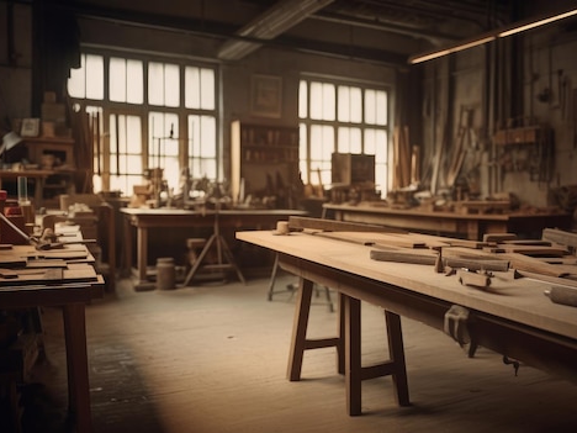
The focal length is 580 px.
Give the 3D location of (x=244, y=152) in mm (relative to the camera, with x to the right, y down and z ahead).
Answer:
(-686, -1010, 9101)

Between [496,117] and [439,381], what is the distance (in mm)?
6447

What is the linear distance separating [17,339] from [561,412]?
9.16ft

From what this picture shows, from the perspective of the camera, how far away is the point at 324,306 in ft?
19.2

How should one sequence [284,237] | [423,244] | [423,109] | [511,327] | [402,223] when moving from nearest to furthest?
[511,327] < [423,244] < [284,237] < [402,223] < [423,109]

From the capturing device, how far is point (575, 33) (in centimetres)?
787

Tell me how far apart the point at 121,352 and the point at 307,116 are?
6671 millimetres

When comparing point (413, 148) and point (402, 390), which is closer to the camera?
point (402, 390)

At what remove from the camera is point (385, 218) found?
7627 millimetres

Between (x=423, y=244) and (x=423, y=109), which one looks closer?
(x=423, y=244)

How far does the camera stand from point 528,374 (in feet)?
12.0

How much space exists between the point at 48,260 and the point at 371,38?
8.79 m

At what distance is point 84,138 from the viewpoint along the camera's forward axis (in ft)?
25.7

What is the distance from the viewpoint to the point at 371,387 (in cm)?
347

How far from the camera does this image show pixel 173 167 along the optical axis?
29.7 feet

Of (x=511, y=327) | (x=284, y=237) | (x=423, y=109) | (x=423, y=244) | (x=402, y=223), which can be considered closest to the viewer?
(x=511, y=327)

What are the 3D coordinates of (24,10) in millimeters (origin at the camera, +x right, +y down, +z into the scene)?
(-3418, -2665, 7600)

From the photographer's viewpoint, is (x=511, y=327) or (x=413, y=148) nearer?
(x=511, y=327)

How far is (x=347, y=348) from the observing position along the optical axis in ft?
10.0

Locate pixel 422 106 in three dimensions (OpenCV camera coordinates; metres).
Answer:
(2.54, -2.08, 10.81)

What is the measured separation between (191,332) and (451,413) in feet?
8.06

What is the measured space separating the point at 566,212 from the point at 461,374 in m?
3.87

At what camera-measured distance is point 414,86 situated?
10.8 meters
